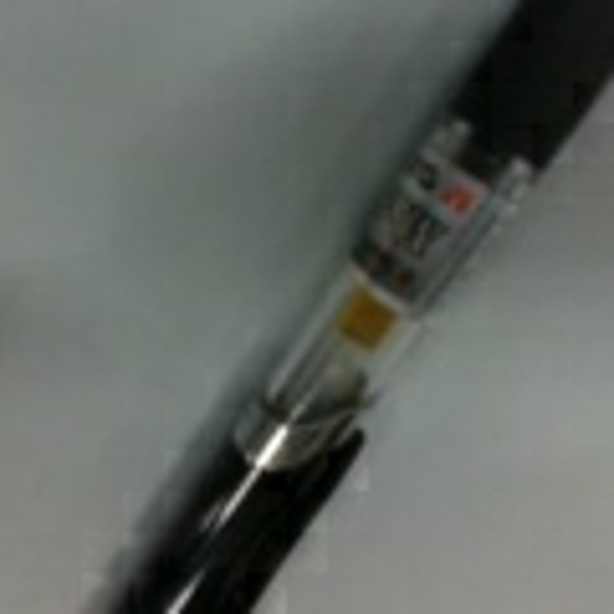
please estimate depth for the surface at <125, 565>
10.7 centimeters
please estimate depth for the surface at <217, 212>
8.9 centimeters
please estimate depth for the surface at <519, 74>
7.7 centimeters
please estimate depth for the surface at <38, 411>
9.8 centimeters
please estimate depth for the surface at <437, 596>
11.0 centimeters
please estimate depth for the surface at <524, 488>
10.4 centimeters
